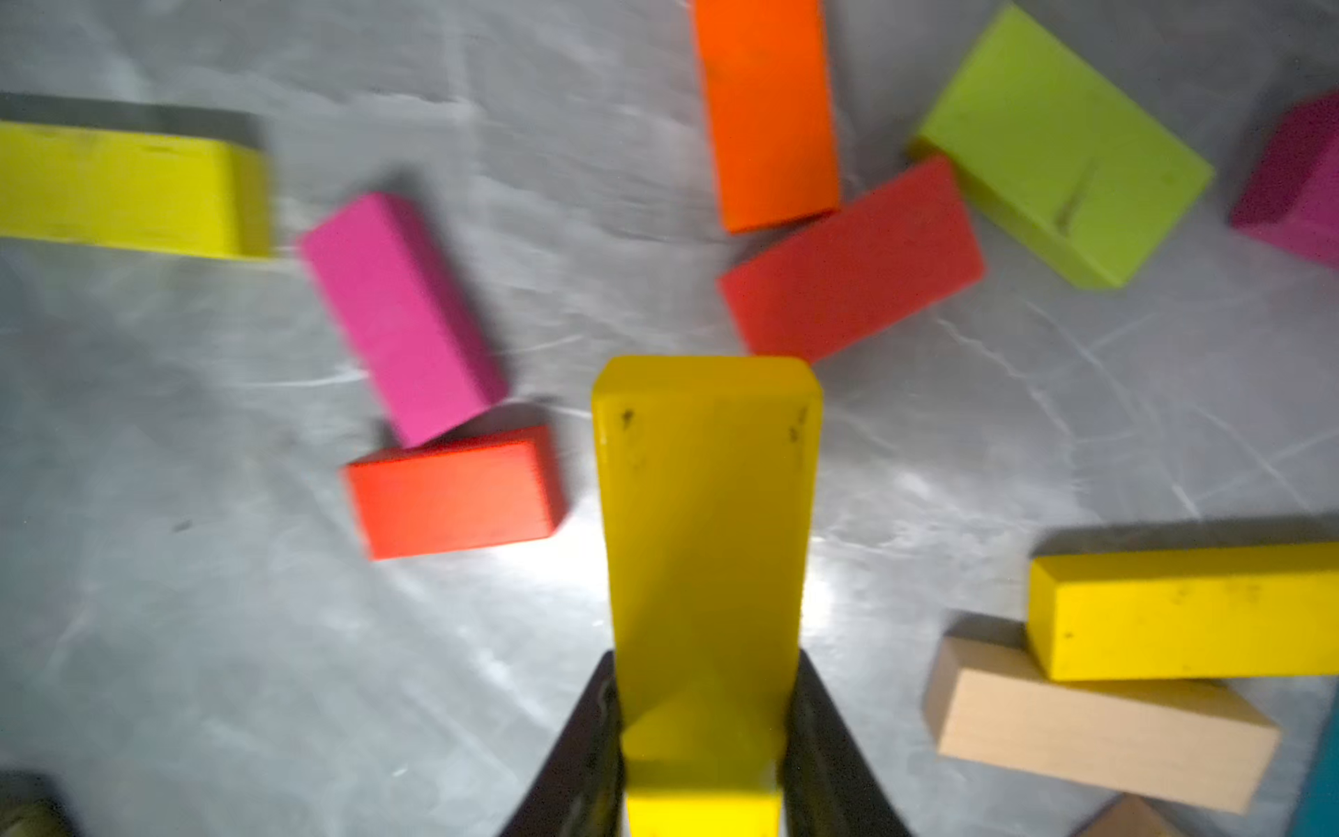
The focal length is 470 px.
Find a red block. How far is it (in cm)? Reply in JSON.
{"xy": [886, 257], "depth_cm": 11.6}
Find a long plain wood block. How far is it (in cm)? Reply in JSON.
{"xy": [1164, 739], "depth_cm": 13.8}
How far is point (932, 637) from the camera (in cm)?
15.0
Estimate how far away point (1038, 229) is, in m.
0.116
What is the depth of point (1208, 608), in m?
0.129
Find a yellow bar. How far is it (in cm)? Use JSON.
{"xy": [127, 190], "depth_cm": 12.9}
